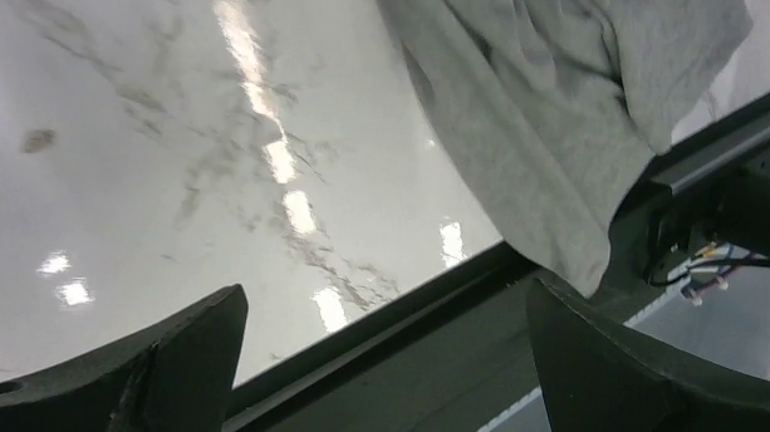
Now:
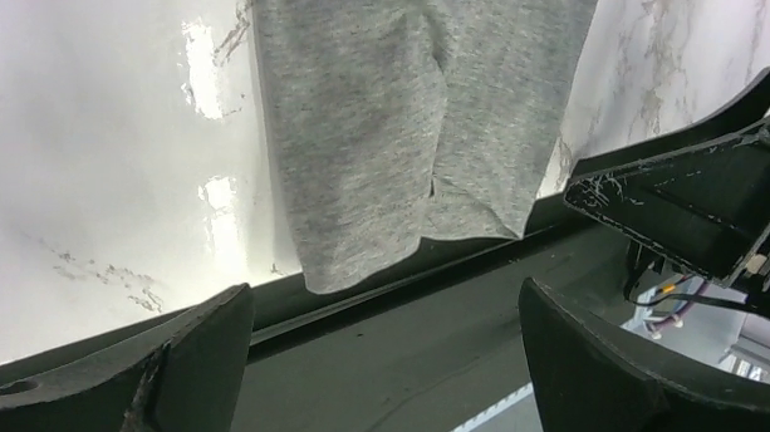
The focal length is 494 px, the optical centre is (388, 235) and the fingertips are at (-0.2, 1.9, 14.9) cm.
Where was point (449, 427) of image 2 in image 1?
[473, 429]
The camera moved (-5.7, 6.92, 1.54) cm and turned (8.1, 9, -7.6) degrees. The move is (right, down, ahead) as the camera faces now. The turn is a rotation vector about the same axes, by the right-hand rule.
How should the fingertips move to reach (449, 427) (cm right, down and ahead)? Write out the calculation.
Match in image 1: (473, 429)
Lens distortion: small
Without the rotation = (473, 429) rotated by (-8.1, -9, 7.6) degrees = (365, 517)
Disparity in y = 517 - 427 = 90 px
Pixels from centre = 517 - 235 = 282 px
Depth = (focal length * move down - pixels from centre * move ahead) / disparity = (494 * 6.92 - 282 * 1.54) / 90 = (3418.48 - 434.28) / 90 = 2984.2 / 90 = 33.2 cm
Right of the camera = (x - centre x) * depth / focal length = (449 - 388) * 33.2 / 494 = 4.1 cm
Down from the camera = (y - centre y) * depth / focal length = (427 - 235) * 33.2 / 494 = 12.9 cm
Offset = (right, down, depth) - fingertips = (4.1, 12.9, 33.2) - (-0.2, 1.9, 14.9) = (4.3, 11.0, 18.3) cm
Between the fingers? no
